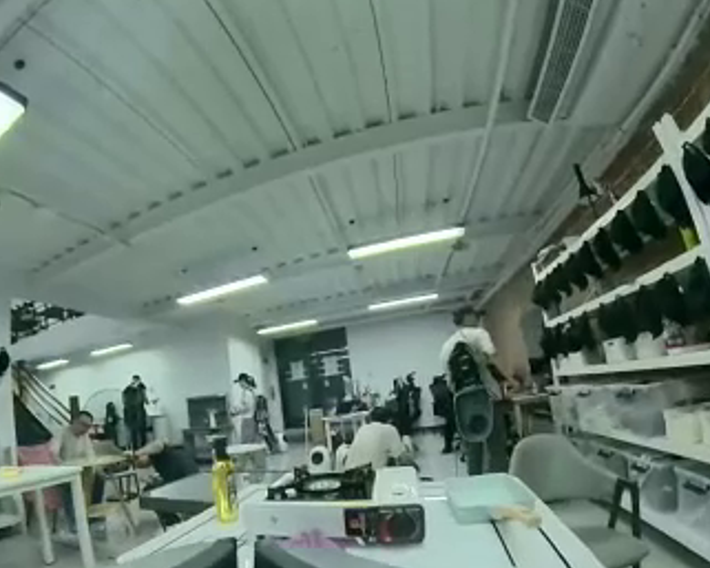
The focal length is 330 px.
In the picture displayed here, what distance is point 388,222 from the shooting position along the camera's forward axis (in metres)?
4.301

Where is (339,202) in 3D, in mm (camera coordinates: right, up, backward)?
(-143, 859, -3657)

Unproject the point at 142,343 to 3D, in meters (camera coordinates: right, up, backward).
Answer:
(-2.984, -0.740, -4.063)

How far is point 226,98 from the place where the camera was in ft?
6.754

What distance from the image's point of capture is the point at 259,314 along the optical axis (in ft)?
16.471

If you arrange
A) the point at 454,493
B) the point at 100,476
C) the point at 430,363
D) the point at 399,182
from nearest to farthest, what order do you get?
the point at 454,493, the point at 100,476, the point at 399,182, the point at 430,363

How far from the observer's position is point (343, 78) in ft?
7.187

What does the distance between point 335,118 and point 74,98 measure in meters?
1.745

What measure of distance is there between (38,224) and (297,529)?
3507 mm

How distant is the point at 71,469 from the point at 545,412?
4.841 metres

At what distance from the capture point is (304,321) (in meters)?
5.085

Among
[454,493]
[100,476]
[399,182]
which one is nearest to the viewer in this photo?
[454,493]

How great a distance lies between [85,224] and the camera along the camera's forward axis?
2.568 meters

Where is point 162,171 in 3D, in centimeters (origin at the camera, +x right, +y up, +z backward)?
(-146.8, 99.7, -244.5)

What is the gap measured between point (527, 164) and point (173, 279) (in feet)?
14.876

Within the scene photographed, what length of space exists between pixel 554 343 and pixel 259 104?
9.955ft

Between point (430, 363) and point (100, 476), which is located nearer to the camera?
point (100, 476)

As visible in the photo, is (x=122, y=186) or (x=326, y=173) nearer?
(x=122, y=186)

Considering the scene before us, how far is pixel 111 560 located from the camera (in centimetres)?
138.4

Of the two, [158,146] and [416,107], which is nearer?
[158,146]

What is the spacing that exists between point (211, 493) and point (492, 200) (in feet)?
13.702

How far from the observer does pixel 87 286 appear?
371.7 centimetres

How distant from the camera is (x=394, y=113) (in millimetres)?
2585
